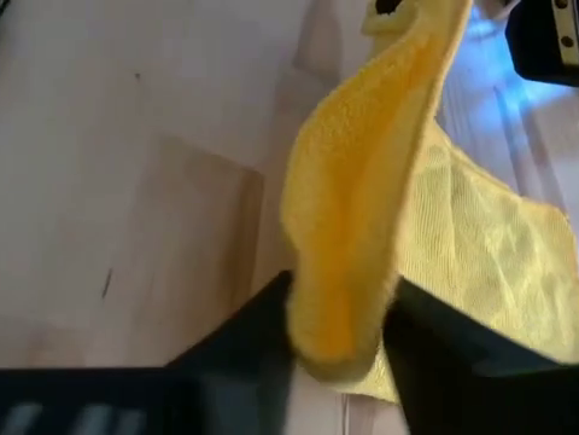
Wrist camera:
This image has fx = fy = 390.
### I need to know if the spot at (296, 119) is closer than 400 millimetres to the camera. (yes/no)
Yes.

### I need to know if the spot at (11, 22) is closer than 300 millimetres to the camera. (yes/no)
Yes.

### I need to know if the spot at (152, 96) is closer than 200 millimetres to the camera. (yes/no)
Yes.

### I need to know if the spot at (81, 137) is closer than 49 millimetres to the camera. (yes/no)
No.

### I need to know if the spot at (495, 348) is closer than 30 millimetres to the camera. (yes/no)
No.

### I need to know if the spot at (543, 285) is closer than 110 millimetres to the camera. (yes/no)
No.

